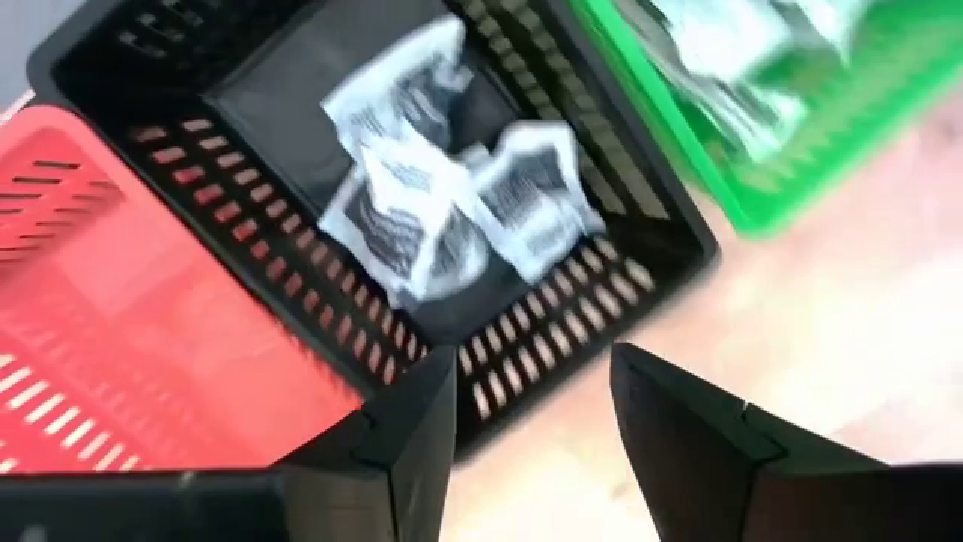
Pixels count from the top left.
Horizontally, relative to the small packet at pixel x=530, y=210, is the black bin at pixel x=139, y=60 left or right in the picture?
A: right
B: left
-> B
Toward the black bin at pixel x=139, y=60 in the image: is the small packet moved up or down?
A: up
B: down
-> A
